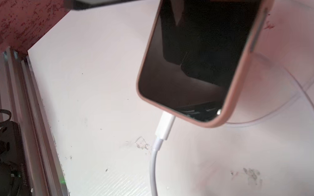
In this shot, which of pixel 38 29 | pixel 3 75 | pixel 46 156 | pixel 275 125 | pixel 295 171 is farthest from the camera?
pixel 38 29

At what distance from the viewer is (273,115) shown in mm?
192

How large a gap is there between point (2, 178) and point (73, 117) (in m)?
0.109

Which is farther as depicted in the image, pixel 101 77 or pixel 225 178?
pixel 101 77

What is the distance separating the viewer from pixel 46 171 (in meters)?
0.265

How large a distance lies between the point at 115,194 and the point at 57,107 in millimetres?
166

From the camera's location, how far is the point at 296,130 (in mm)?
180

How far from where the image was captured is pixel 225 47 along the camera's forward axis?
0.394ft

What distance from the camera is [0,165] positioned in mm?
251

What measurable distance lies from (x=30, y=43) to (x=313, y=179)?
0.547 metres

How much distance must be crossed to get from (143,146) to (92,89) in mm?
122

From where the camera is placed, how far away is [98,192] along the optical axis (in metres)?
0.221

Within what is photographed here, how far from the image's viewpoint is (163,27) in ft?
0.501

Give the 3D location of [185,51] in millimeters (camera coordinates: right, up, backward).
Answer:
(18, 27, -138)

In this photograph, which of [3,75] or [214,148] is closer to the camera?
[214,148]

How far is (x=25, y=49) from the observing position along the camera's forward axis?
478 millimetres

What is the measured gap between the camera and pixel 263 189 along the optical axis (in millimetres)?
168

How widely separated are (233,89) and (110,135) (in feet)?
0.570

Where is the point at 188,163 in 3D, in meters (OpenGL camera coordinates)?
(0.029, -0.060, -0.200)

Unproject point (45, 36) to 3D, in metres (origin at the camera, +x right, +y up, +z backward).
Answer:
(-0.223, 0.113, -0.415)

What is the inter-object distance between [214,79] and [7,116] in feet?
1.197

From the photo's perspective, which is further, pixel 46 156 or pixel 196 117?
pixel 46 156

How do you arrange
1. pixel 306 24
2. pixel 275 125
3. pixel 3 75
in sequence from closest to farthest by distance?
pixel 275 125 < pixel 306 24 < pixel 3 75
